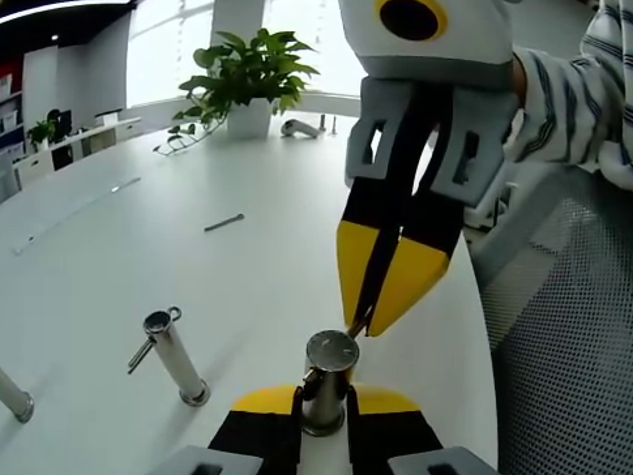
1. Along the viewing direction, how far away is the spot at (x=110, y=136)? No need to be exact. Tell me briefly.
Somewhere near 7 ft.
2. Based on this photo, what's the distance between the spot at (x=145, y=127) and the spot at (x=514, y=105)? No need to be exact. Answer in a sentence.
It's about 13 ft.
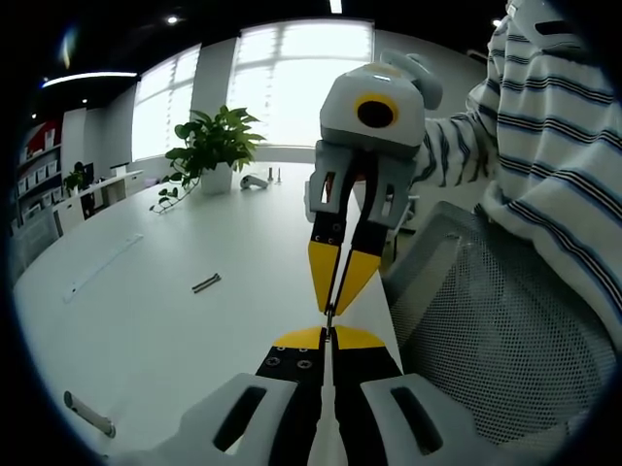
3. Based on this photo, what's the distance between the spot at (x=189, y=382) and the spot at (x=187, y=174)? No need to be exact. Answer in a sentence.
It's about 2 ft.
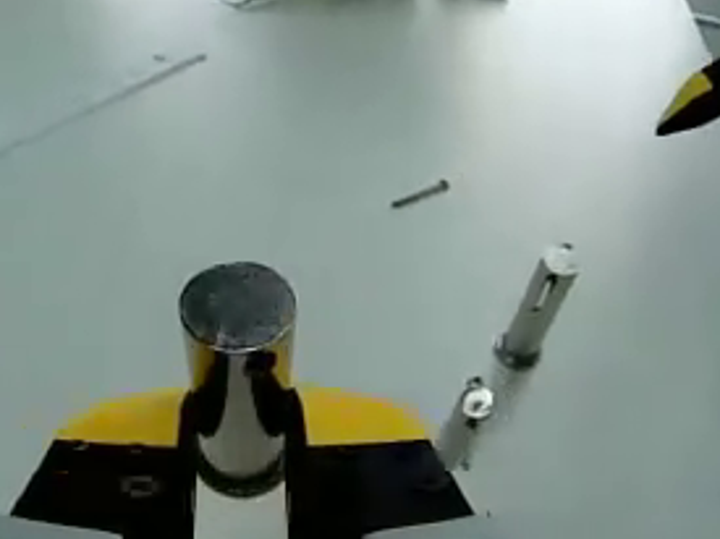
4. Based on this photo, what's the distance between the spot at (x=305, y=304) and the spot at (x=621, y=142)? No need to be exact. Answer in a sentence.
It's about 1 ft.
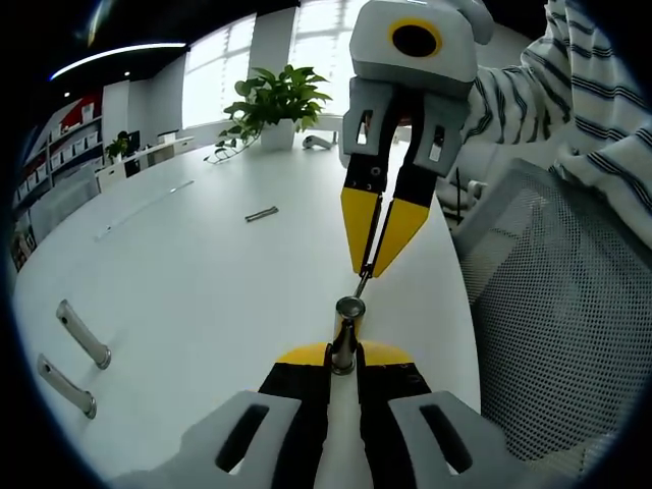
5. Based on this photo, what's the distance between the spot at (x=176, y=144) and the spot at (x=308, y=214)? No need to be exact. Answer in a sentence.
It's about 10 ft.
